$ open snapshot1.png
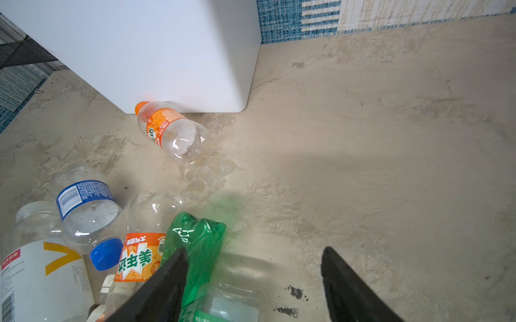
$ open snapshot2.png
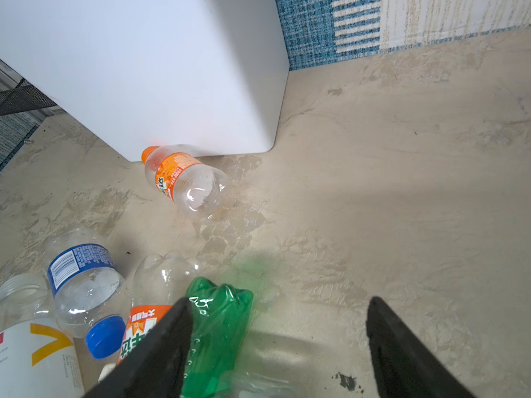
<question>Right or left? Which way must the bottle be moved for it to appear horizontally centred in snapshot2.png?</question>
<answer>right</answer>
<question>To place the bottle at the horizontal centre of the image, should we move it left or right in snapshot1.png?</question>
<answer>right</answer>
